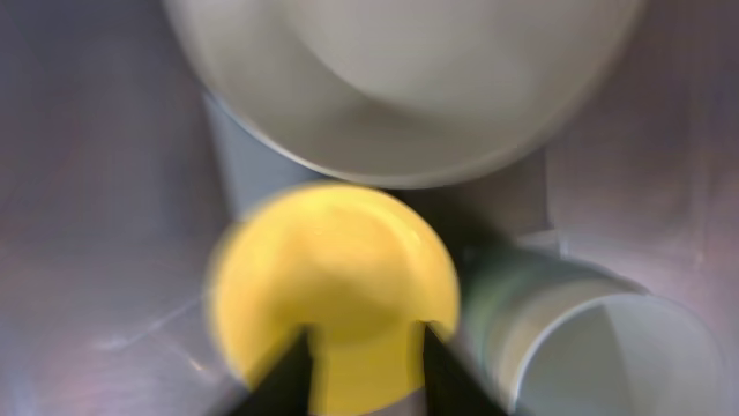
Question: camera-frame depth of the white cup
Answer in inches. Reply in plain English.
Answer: The depth of the white cup is 6.5 inches.

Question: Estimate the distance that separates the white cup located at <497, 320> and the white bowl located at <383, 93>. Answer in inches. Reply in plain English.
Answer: The real-world distance between the white cup located at <497, 320> and the white bowl located at <383, 93> is approximately 5.5 inches.

